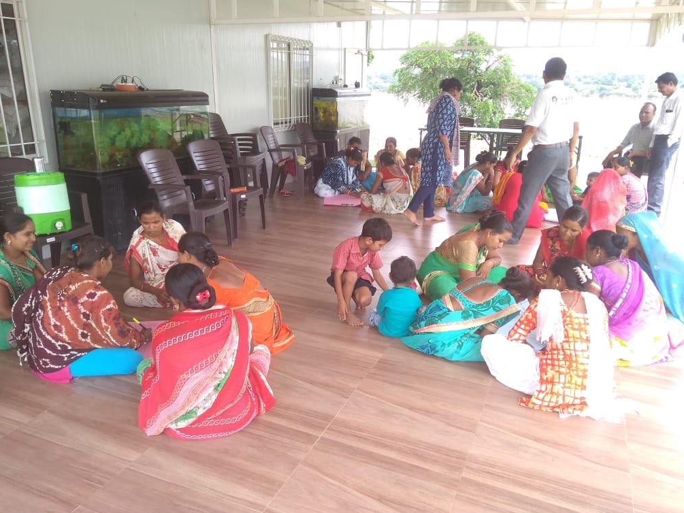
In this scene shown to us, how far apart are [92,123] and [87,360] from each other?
226 cm

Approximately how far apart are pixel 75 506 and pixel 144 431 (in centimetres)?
43

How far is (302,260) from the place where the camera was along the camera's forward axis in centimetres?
449

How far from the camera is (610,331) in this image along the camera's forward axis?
2.86 m

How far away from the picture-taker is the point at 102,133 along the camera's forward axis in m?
4.23

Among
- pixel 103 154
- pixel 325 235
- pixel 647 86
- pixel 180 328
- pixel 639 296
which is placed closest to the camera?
pixel 180 328

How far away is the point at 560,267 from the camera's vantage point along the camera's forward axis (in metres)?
2.44

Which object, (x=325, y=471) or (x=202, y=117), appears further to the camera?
(x=202, y=117)

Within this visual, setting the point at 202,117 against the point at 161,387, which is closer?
the point at 161,387

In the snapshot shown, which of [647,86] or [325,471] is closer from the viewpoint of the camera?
[325,471]

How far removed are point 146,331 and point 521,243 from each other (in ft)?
11.8

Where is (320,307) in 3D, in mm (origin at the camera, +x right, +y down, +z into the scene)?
(-141, 344, 3558)

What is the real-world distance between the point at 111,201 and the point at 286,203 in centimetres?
255

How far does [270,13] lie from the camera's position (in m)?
7.14

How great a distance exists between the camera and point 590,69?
1020 centimetres

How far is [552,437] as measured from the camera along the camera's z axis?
2.28 m

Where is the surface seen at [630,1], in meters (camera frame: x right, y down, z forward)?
(4.27, -3.78, 7.79)

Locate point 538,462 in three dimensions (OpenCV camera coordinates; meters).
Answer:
(0.79, 0.83, 2.13)

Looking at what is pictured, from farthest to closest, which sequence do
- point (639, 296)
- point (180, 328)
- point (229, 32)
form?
1. point (229, 32)
2. point (639, 296)
3. point (180, 328)

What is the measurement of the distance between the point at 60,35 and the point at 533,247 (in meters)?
4.44

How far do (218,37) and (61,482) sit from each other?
544cm

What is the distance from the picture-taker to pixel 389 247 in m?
4.90

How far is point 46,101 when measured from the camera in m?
4.16
